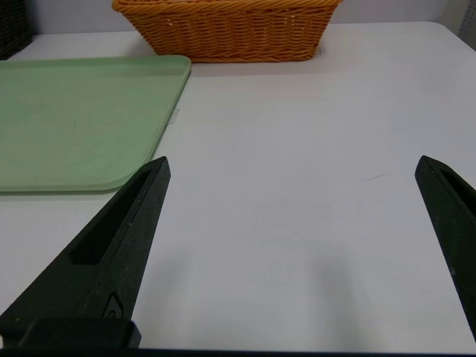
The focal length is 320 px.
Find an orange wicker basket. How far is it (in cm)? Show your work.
Pixel: (209, 30)
Opposite edges: (138, 31), (323, 31)
Apparent size = 323 - 138 = 185 px
Physical size ≈ 24.4 cm
Depth = focal length * physical size / apparent size = 320 * 24.4 / 185 = 42.2 cm
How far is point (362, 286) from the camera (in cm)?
19.5
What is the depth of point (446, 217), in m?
0.10
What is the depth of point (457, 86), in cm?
38.3
